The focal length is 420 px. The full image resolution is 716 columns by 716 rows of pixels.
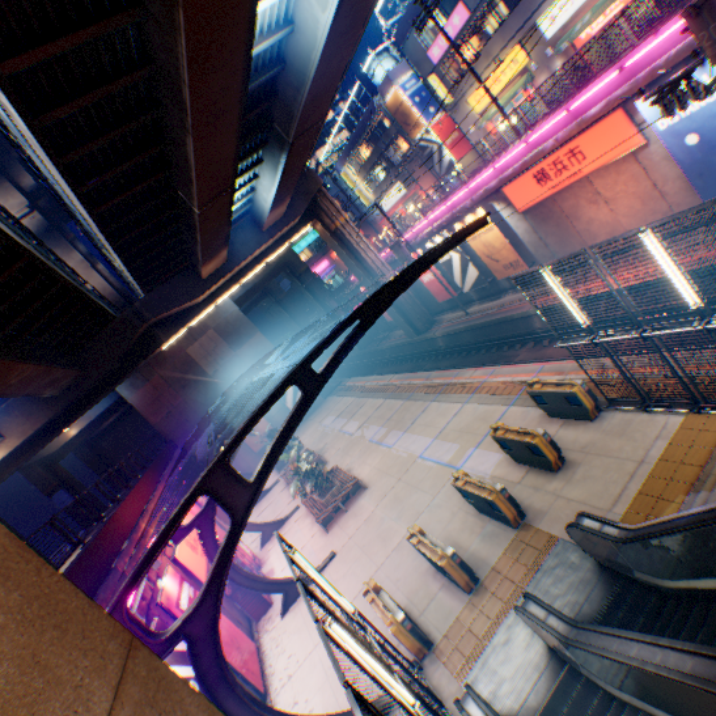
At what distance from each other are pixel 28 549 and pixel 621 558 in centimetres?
938

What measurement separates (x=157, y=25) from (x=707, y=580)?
14.6 meters

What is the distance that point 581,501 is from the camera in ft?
34.5

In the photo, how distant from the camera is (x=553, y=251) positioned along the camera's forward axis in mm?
22229

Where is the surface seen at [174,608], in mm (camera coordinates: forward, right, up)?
(12266, -5375, -7302)

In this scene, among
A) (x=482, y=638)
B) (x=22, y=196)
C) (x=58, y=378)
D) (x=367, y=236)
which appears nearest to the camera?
(x=482, y=638)

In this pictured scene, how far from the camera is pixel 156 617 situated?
11100mm

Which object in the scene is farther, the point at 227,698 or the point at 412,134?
the point at 412,134

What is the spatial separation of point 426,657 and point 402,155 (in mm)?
46448

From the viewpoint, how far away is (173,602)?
12.4m

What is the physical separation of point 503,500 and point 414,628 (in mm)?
3764

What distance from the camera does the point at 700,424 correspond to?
32.4ft

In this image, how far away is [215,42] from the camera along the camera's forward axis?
941cm

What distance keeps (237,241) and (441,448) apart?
66.3ft

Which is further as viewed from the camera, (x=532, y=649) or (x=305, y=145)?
(x=305, y=145)

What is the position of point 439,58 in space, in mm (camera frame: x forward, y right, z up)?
(30628, 5949, 22138)

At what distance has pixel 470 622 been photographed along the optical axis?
10043 mm

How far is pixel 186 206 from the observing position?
1792 cm

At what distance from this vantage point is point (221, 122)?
12.6 meters

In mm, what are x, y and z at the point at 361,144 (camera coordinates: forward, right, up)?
(48611, 393, 25022)

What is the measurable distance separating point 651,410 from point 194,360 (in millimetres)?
33991

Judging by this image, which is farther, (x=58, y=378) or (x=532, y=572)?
(x=58, y=378)

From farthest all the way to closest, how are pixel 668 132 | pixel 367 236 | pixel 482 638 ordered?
pixel 367 236 → pixel 668 132 → pixel 482 638
